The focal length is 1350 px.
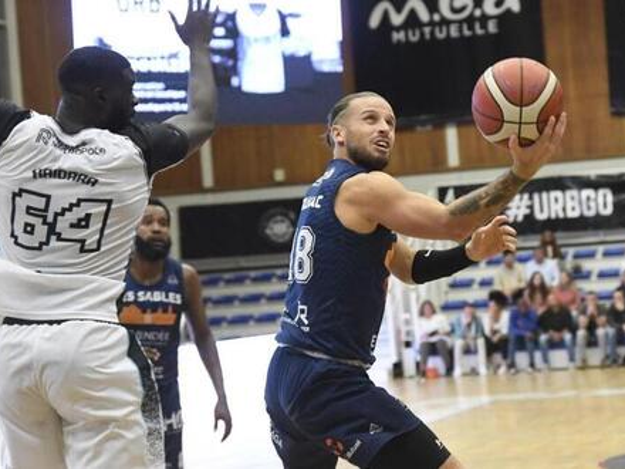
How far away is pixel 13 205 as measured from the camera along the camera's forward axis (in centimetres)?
372

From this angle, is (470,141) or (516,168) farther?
(470,141)

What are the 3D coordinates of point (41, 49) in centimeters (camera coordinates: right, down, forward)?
(-485, -332, 2412)

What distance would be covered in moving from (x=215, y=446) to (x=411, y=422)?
4960mm

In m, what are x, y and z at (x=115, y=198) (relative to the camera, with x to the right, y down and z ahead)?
(-0.55, -0.10, 3.77)

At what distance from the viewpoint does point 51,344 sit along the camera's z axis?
11.8ft

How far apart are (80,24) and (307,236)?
1058 cm

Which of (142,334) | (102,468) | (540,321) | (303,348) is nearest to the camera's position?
(102,468)

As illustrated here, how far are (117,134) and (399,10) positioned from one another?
2126 centimetres

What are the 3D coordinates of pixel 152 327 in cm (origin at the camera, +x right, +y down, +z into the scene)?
(-77, 45, 649)

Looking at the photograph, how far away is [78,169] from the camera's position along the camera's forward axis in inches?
146

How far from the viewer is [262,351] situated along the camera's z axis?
378 inches

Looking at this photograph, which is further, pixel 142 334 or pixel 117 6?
pixel 117 6

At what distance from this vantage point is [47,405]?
12.0ft

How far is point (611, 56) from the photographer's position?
24187mm

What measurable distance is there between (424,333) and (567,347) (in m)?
2.16

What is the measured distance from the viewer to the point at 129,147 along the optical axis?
12.5 feet

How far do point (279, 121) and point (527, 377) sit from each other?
539 cm

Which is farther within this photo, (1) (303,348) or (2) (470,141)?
(2) (470,141)

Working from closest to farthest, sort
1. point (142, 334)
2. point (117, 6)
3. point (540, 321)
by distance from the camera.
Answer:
point (142, 334) → point (117, 6) → point (540, 321)

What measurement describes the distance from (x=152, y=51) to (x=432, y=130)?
11.8 metres

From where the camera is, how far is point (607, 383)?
56.2 feet

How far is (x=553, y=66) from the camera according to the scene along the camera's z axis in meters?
25.1
